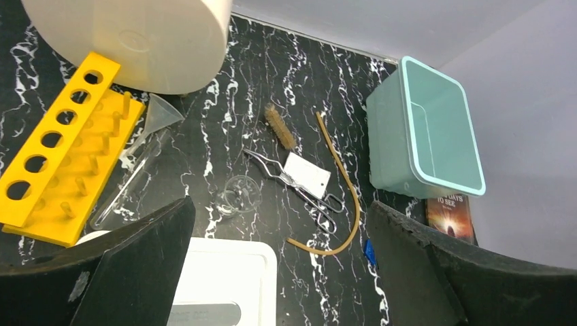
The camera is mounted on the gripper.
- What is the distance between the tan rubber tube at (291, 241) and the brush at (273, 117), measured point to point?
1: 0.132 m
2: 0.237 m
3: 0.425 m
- 2
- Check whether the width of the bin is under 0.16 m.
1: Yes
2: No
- 2
